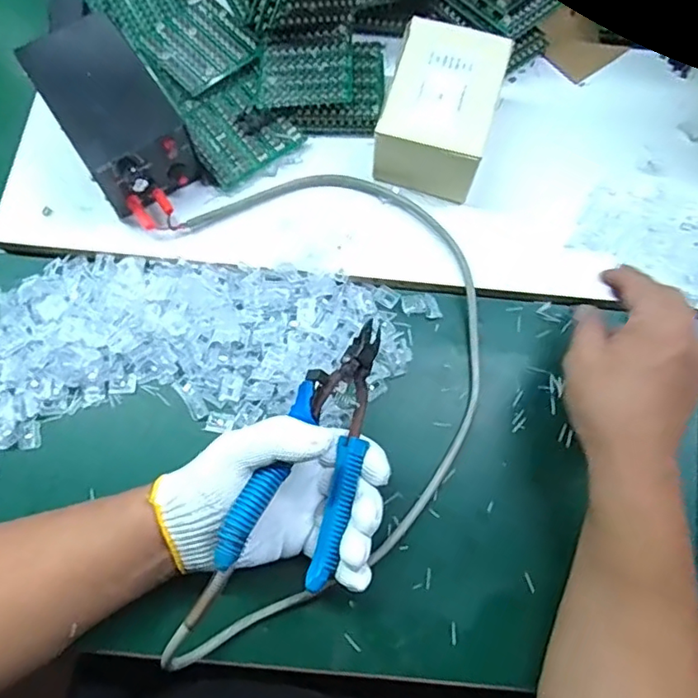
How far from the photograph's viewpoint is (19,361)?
1.455ft

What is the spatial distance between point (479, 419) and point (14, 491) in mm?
360

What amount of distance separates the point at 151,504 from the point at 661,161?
51.2cm

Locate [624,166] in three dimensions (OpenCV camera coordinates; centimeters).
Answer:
(24.8, -16.5, 51.7)

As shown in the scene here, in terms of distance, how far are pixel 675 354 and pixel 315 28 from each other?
0.402m

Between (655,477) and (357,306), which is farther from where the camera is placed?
(357,306)

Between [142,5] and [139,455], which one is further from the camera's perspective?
[142,5]

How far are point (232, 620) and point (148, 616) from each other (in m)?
0.060

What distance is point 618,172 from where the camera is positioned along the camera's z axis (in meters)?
0.515

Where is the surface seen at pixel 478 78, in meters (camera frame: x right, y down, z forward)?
(0.106, -0.220, 0.467)

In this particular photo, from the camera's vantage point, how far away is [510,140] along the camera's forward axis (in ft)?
1.721

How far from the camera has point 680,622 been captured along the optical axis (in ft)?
1.131

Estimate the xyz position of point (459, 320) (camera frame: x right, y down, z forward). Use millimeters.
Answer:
(93, -24, 483)

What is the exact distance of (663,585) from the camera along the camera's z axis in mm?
341

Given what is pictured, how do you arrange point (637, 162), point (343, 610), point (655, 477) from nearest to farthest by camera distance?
point (655, 477), point (343, 610), point (637, 162)

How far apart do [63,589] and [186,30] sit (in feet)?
1.560

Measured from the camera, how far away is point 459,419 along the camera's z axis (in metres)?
0.452

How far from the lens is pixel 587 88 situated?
1.801ft

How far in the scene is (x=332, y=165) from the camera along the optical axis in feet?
1.703

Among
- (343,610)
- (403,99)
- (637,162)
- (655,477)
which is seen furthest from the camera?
(637,162)

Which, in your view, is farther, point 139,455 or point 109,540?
point 139,455

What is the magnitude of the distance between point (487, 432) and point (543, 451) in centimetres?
4.7

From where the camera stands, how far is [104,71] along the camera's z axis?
45.0 centimetres
